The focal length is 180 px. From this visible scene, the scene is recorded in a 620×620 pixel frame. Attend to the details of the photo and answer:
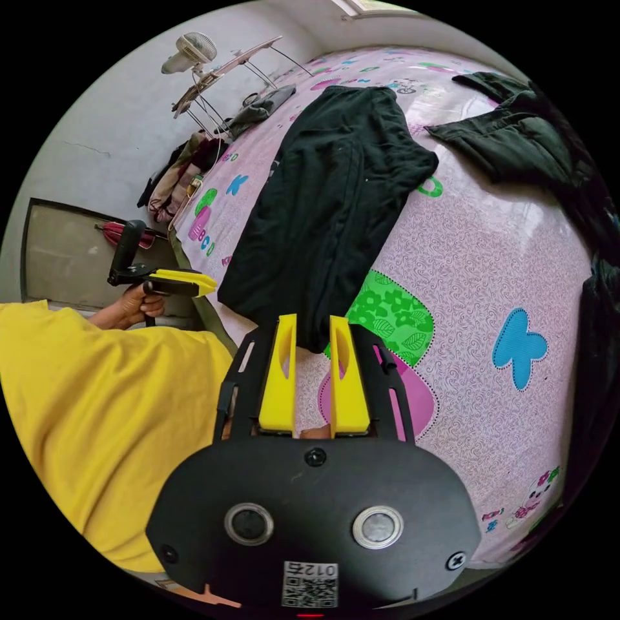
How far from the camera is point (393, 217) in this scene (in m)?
0.180

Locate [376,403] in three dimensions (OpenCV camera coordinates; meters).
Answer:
(0.026, 0.035, 0.066)

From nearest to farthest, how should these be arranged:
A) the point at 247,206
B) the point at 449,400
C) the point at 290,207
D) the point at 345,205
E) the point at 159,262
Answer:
the point at 449,400 < the point at 345,205 < the point at 290,207 < the point at 247,206 < the point at 159,262

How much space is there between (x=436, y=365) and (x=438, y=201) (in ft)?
0.670

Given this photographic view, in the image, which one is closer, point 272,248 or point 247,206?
point 272,248

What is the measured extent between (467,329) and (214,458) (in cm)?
22.2

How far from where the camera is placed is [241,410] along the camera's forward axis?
62mm

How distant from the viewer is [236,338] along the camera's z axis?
1.026ft

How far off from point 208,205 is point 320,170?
1.472ft

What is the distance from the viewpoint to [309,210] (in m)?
0.245

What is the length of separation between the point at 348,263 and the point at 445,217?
0.143 m

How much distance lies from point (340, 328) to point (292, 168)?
33.7 cm

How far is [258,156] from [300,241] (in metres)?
0.413

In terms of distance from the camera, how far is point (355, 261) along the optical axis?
202 mm

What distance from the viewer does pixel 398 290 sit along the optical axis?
0.194m

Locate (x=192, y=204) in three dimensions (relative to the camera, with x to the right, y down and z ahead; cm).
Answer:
(-49.3, -46.5, 57.4)

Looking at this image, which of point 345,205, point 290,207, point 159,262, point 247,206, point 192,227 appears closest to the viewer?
point 345,205

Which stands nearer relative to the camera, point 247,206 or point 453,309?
point 453,309

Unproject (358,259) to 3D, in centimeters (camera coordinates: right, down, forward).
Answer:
(5.5, -6.6, 20.0)

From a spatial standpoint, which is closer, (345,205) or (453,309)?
(453,309)

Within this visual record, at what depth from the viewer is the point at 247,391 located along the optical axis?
69 mm

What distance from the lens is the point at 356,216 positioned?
0.210 meters

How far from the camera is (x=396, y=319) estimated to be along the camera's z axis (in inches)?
7.48
